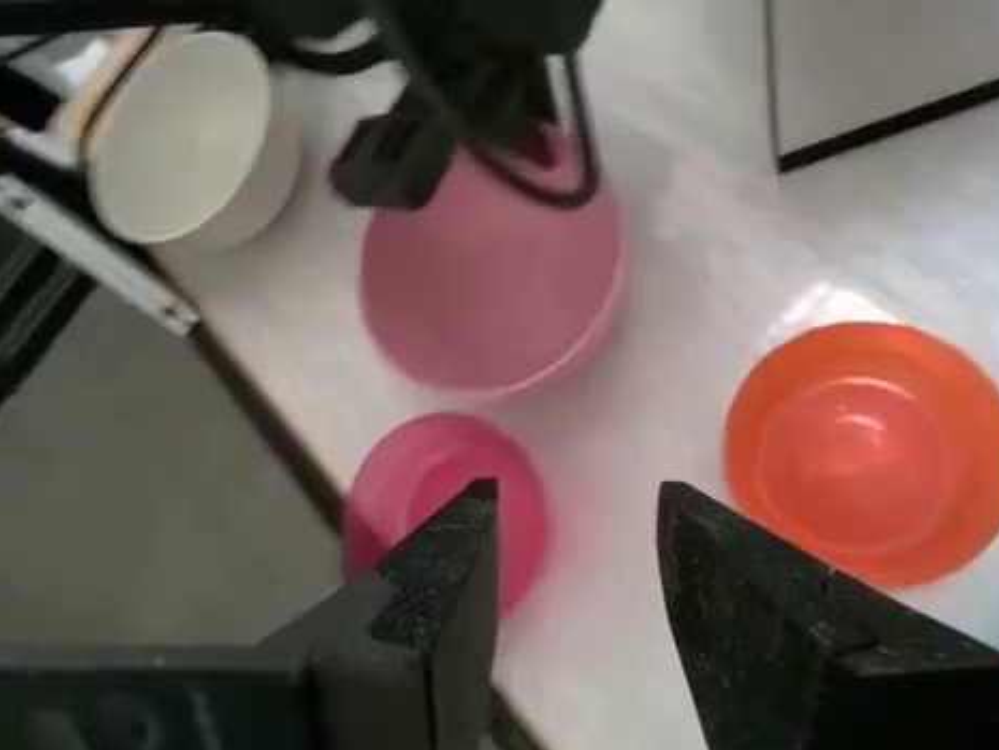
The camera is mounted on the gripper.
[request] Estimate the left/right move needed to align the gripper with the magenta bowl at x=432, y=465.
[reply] 0.061 m to the left.
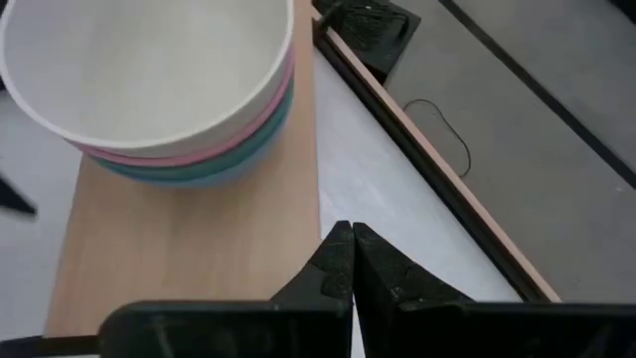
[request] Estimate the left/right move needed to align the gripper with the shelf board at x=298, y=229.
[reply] 0.029 m to the left.
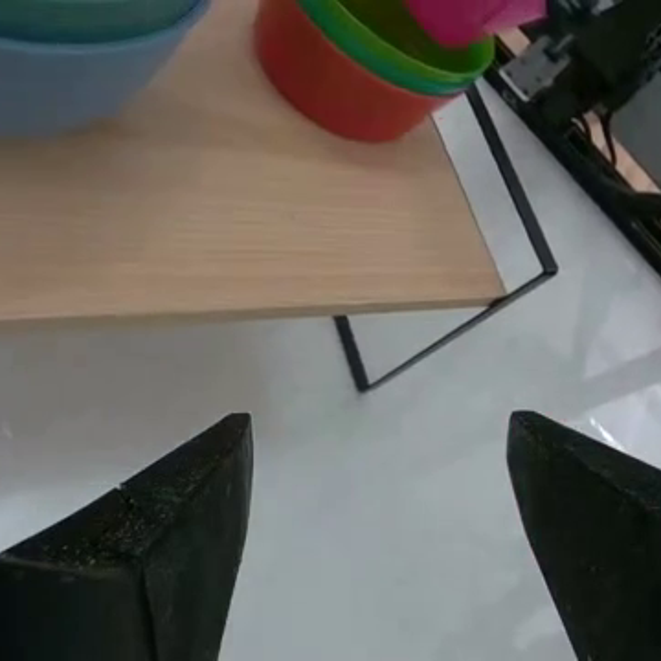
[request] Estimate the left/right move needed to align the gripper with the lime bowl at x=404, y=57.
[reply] 0.022 m to the right.
